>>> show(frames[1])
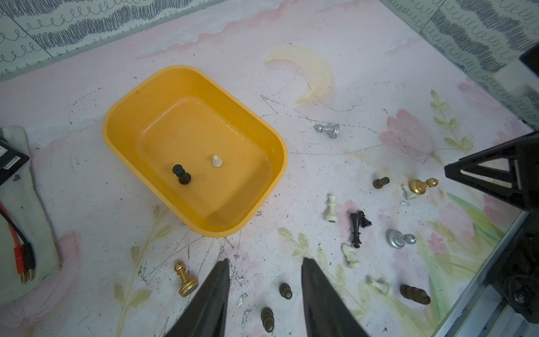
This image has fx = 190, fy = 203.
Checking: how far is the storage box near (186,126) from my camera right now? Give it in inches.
The storage box near (186,126) sits 13.1 inches from the camera.
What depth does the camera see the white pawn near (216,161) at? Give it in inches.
The white pawn near (216,161) sits 12.1 inches from the camera.
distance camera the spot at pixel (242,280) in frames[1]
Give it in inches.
The camera is separated from the spot at pixel (242,280) in frames[1] by 10.4 inches.
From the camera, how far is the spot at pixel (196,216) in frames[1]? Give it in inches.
Along the camera's viewing axis, the spot at pixel (196,216) in frames[1] is 10.9 inches out.
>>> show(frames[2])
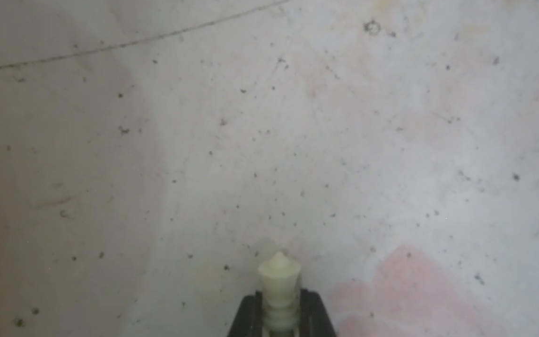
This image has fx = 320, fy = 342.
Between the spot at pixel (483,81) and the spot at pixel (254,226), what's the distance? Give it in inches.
The distance separating the spot at pixel (483,81) and the spot at pixel (254,226) is roughly 3.2 inches.
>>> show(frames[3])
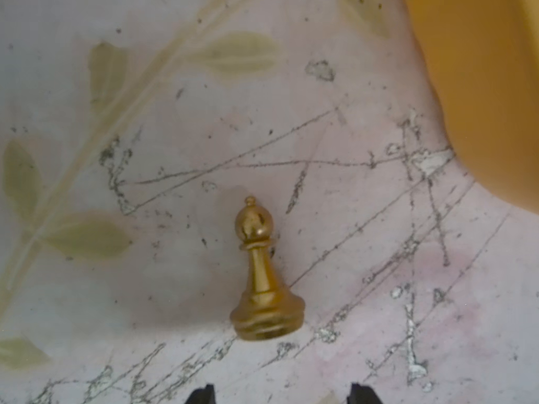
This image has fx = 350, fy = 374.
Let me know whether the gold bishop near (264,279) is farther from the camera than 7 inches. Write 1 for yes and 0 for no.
0
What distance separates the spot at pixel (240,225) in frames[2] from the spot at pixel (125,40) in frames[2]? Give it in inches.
The straight-line distance between the spot at pixel (240,225) in frames[2] and the spot at pixel (125,40) in frames[2] is 2.5 inches.
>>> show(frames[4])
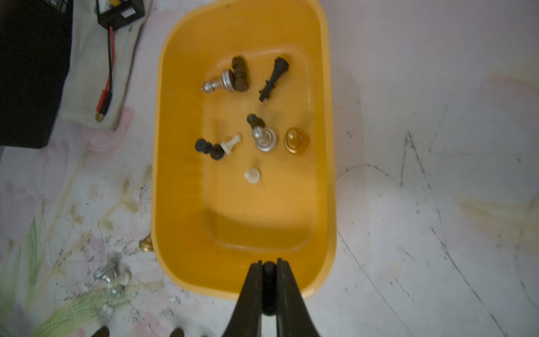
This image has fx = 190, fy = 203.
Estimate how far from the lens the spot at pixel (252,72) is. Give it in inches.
In camera coordinates, the spot at pixel (252,72) has a depth of 9.0 inches.
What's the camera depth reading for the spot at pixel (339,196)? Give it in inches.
The camera's distance to the spot at pixel (339,196) comes out to 7.7 inches.
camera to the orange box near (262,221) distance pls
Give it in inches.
The orange box near (262,221) lies at roughly 8.3 inches from the camera.
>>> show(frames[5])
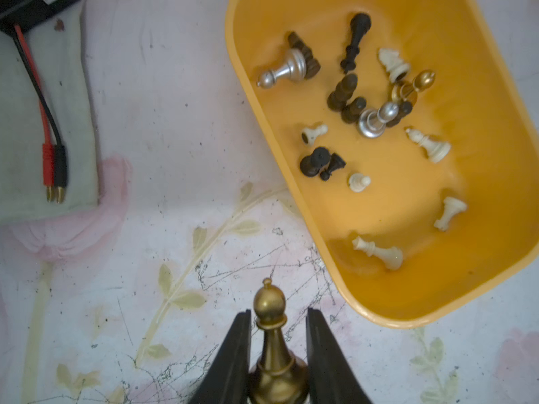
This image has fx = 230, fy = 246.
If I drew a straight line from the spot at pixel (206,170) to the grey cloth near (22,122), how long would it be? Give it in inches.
In the real scene, the spot at pixel (206,170) and the grey cloth near (22,122) are separated by 6.0 inches, point to point.
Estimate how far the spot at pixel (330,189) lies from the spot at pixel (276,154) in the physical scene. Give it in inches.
The 3D distance between the spot at pixel (276,154) and the spot at pixel (330,189) comes to 3.3 inches.
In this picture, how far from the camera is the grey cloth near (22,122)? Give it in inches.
The distance between the lens and the grey cloth near (22,122) is 7.7 inches.
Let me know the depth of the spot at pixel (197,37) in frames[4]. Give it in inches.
The estimated depth of the spot at pixel (197,37) in frames[4] from the camera is 7.9 inches.
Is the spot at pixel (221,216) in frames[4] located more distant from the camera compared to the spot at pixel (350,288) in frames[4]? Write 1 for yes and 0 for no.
1
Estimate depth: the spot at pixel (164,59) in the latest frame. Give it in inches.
The spot at pixel (164,59) in the latest frame appears at a camera distance of 8.2 inches.
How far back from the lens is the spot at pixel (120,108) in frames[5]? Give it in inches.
The depth of the spot at pixel (120,108) in frames[5] is 8.1 inches.
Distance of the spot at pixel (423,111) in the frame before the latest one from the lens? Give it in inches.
From where the picture was taken, the spot at pixel (423,111) in the frame before the latest one is about 7.1 inches away.
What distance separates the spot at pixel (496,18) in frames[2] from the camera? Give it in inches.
The photo places the spot at pixel (496,18) in frames[2] at a depth of 3.5 inches.
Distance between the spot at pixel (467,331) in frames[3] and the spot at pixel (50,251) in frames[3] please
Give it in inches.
Taking depth into account, the spot at pixel (467,331) in frames[3] and the spot at pixel (50,251) in frames[3] are 6.2 inches apart.
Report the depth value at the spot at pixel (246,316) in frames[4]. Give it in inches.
The range from the camera to the spot at pixel (246,316) in frames[4] is 2.4 inches.
